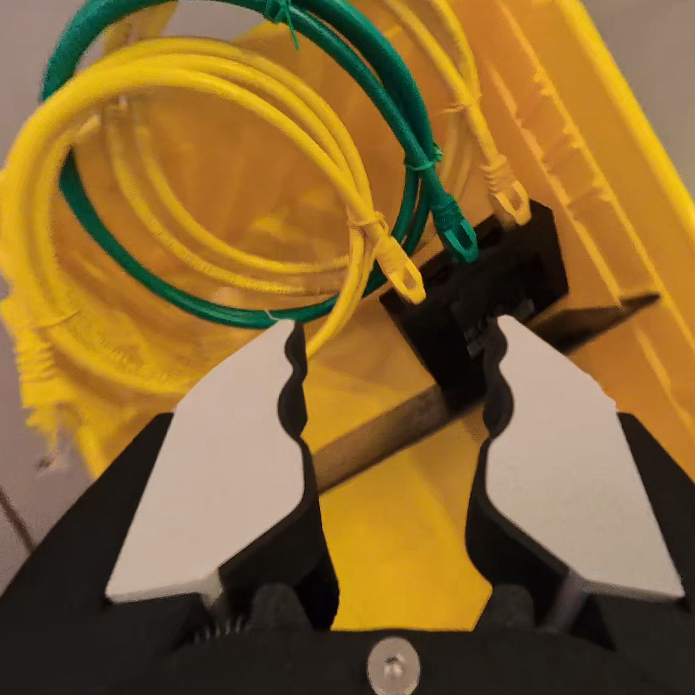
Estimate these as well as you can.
> what depth is the point at (x=582, y=130) at
Reply in plain English.
Depth: 162 millimeters.
> Where along the depth axis is the point at (x=404, y=443), counting from the camera? Reply in plain English.
175 millimeters or so.
> I need to know which of the point at (x=120, y=50) and the point at (x=189, y=410) is farther from the camera. Reply in plain English.
The point at (x=120, y=50) is farther.
> The point at (x=108, y=577) and the point at (x=120, y=50): distance? Reply in plain English.
Estimated: 133 millimeters.
> Estimate the distance between the camera and the point at (x=556, y=324). Reply in plain English.
Depth: 206 millimeters.
> Which has the larger distance to the camera, the point at (x=108, y=577) or the point at (x=459, y=251)? Reply in plain English.
The point at (x=459, y=251), I'd say.
> Next, the distance between the point at (x=582, y=130) and the point at (x=404, y=443). Reply in plain English.
Estimated: 138 millimeters.
